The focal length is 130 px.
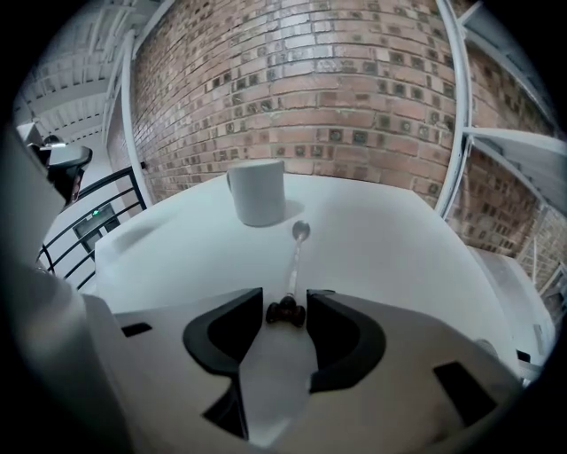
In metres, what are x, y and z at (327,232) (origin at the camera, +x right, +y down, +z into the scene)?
(0.065, 0.011, 0.195)

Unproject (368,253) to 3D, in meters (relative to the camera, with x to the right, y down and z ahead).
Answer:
(0.109, 0.036, 0.154)

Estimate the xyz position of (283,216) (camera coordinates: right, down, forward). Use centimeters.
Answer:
(0.0, -1.5, 23.2)

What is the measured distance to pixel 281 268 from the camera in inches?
5.70

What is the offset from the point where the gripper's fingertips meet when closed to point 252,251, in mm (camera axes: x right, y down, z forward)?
(-34, -19, 61)

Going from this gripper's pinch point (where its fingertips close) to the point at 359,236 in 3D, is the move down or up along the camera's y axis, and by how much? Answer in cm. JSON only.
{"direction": "up", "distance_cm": 3.7}

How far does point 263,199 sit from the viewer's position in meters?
0.187

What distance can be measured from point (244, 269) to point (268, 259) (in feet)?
0.099

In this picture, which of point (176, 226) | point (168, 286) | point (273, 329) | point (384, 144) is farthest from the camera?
point (384, 144)

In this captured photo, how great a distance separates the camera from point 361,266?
0.139 m

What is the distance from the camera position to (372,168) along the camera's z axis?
1.317 ft

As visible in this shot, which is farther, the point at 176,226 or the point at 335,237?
the point at 176,226

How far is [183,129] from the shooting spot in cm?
61.0

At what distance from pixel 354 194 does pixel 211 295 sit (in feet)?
1.198

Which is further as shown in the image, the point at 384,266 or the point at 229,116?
the point at 229,116

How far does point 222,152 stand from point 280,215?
23.84 inches

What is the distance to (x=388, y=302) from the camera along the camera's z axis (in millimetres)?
99

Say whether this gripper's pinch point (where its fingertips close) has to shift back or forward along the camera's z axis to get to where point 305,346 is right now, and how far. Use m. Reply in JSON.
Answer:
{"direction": "back", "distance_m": 0.027}

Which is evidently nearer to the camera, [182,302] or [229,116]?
[182,302]

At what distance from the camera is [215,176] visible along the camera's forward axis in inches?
27.60

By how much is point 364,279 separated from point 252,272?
121mm

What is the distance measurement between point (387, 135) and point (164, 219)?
0.693m

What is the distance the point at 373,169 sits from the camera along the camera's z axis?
15.84 inches

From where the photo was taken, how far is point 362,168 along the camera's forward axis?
1.370ft

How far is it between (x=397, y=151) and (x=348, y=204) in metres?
0.321

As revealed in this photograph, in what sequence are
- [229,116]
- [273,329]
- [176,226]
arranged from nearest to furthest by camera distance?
[273,329], [176,226], [229,116]

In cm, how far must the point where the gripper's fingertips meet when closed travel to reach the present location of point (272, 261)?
4.9
